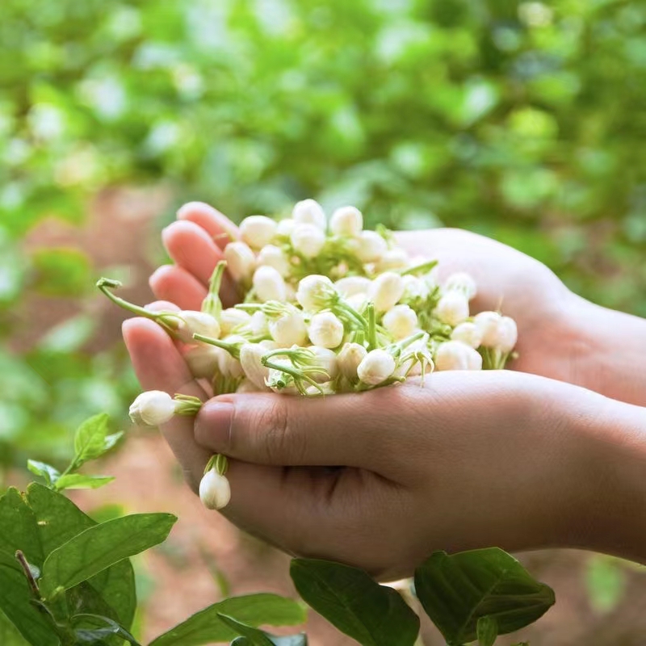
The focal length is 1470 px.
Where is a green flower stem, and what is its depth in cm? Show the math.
Pixel: (220, 344)
Edge pixels: (193, 334), (239, 352)
Size in the image = sqrt((239 - 193)^2 + (352 - 334)^2) = 49 px
Real size: about 1.7 cm
Distance from the camera = focal length * real size / size in the image = 1470 * 1.7 / 49 = 51.0 cm
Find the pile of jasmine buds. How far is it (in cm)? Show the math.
Pixel: (320, 319)
Edge pixels: (113, 299), (510, 319)
Size in the image = sqrt((510 - 113)^2 + (319 - 299)^2) = 398 px
Real size: about 14.1 cm
Distance from the camera = focal length * real size / size in the image = 1470 * 14.1 / 398 = 52.1 cm
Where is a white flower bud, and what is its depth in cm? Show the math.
Pixel: (152, 408)
Edge pixels: (129, 414), (174, 403)
Size in the image = sqrt((174 - 129)^2 + (414 - 403)^2) = 46 px
Real size: about 1.5 cm
Distance from the camera = focal length * real size / size in the image = 1470 * 1.5 / 46 = 47.9 cm
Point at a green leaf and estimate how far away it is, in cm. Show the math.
Pixel: (65, 528)
Edge pixels: (30, 484), (133, 617)
Size in the image = sqrt((133 - 30)^2 + (617 - 484)^2) = 168 px
Real size: about 4.4 cm
Distance from the camera = focal length * real size / size in the image = 1470 * 4.4 / 168 = 38.5 cm
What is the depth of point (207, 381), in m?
0.535
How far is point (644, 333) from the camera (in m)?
0.607
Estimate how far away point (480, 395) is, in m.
0.478
